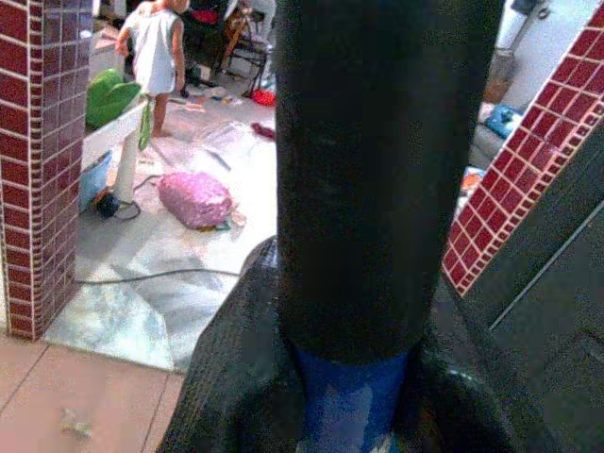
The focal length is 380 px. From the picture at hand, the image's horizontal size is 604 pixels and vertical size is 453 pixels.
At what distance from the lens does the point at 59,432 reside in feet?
2.499

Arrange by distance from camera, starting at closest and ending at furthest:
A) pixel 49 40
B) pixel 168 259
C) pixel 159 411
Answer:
pixel 49 40
pixel 159 411
pixel 168 259

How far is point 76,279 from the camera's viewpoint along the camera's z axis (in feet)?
3.462

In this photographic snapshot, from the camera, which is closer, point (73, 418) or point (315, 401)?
point (315, 401)

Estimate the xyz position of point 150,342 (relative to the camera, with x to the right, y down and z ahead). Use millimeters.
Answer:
(-386, 306, 984)

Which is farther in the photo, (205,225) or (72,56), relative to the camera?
(205,225)

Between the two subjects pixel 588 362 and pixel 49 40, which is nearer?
pixel 49 40

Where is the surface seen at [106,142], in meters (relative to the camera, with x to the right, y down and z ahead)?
(-0.509, -0.211, 1.001)

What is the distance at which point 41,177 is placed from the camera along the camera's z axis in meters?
0.658

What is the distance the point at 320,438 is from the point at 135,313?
3.534 ft

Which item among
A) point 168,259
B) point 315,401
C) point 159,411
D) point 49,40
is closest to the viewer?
point 315,401

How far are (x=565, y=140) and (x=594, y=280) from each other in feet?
0.888

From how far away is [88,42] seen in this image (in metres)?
0.664

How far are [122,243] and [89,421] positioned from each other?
574 mm

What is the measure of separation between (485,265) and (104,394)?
861 mm

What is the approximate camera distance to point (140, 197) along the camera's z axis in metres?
1.462

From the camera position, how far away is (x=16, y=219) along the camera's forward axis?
692 mm

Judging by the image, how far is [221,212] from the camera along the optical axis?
143.7 cm

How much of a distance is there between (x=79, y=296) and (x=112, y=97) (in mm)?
568

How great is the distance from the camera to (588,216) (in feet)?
2.233

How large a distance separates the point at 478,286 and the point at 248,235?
92.5 centimetres

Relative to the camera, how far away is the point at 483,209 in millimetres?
846

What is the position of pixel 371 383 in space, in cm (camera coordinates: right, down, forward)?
(1.1, 2.5, 6.1)
